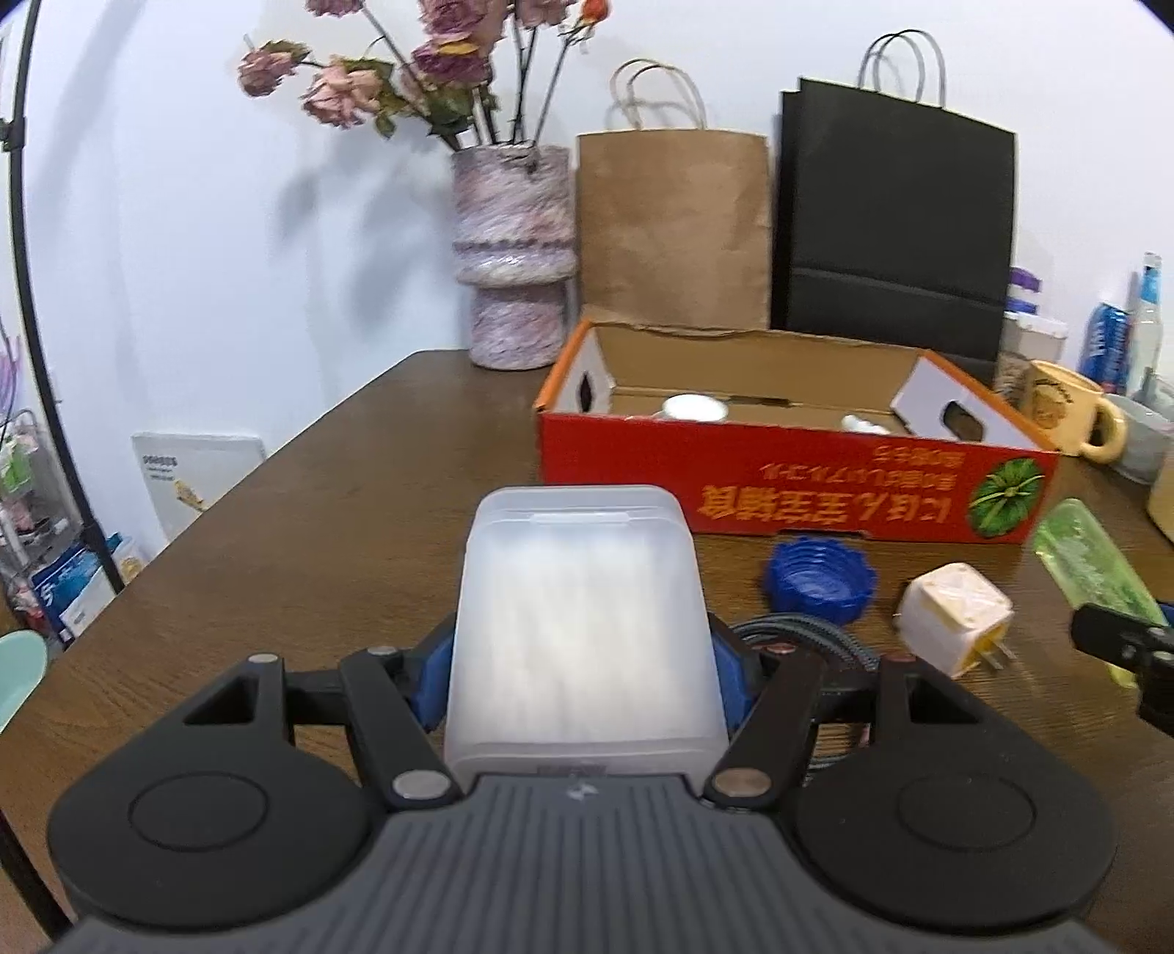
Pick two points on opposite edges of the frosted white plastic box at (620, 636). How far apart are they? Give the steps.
Physical size ~ 5.8 cm
Edge pixels: (454, 635), (711, 638)
Size in the image = sqrt((711 - 454)**2 + (638 - 635)**2) = 257 px
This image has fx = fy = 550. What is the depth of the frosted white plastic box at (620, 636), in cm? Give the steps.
Depth = focal length * physical size / size in the image = 550 * 5.8 / 257 = 12.4 cm
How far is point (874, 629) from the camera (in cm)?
23.2
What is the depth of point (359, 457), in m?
0.401
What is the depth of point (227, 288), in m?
0.698
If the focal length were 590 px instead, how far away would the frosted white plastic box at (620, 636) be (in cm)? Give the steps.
Depth = focal length * physical size / size in the image = 590 * 5.8 / 257 = 13.3 cm
